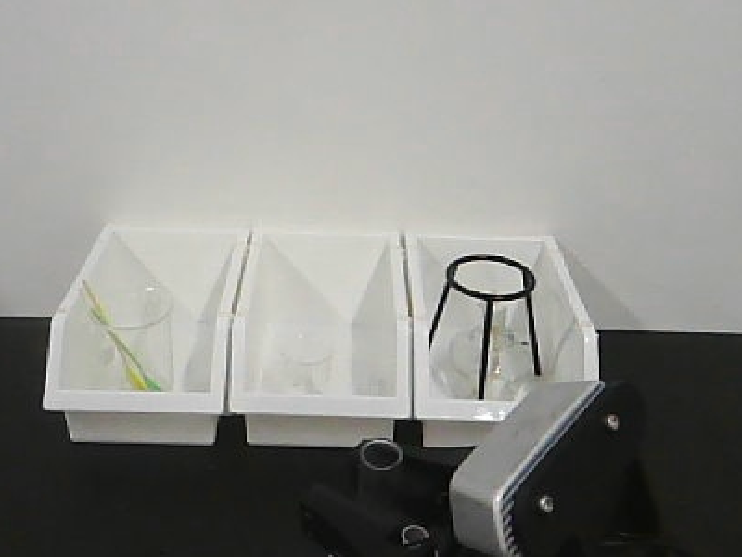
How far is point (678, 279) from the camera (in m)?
0.97
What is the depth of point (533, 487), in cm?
27.9
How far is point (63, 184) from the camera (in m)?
0.94
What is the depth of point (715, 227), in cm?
94.4
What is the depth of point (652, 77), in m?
0.88
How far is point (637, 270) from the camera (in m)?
0.97
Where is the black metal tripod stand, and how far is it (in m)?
(512, 292), 0.947 m
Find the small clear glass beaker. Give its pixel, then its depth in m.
(307, 357), 0.927 m
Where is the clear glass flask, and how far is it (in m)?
(509, 351), 0.861 m
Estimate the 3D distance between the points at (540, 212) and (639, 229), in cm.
10.7
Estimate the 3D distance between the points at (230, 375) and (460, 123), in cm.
33.8
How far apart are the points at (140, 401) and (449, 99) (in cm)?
41.0
